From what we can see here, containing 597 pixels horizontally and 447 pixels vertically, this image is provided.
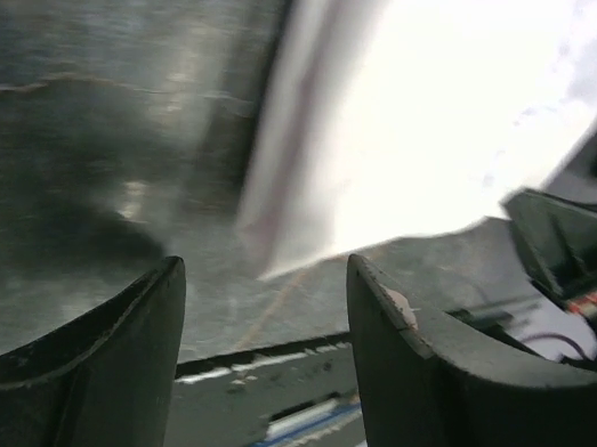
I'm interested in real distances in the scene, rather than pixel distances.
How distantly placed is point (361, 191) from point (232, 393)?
0.369ft

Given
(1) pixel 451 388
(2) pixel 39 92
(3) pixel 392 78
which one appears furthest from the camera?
(3) pixel 392 78

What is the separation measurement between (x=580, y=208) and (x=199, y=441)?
0.292 metres

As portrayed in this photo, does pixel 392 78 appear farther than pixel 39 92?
Yes

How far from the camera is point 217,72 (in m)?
0.128

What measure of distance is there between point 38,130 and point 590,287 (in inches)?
14.10

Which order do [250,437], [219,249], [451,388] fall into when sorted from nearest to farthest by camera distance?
[451,388], [219,249], [250,437]

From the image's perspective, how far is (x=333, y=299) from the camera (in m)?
0.248

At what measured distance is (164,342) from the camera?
11.8 cm

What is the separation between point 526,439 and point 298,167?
106 millimetres

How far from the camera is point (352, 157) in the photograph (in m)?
0.155

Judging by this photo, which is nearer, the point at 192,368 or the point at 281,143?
the point at 281,143

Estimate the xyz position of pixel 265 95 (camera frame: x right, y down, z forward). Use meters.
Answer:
(-0.010, -0.038, 0.145)

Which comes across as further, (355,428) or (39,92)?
(355,428)

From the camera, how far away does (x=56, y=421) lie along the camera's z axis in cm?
5.9

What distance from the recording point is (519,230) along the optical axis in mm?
350

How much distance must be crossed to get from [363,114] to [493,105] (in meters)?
0.087

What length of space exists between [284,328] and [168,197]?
0.109 meters

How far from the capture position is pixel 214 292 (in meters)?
0.174

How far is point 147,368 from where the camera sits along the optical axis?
10.3 centimetres

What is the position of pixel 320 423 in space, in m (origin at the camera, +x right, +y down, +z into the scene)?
(0.013, 0.127, 0.318)

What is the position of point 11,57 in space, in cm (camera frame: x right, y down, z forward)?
(-5.6, -3.2, 9.1)

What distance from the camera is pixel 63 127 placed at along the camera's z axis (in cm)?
10.5
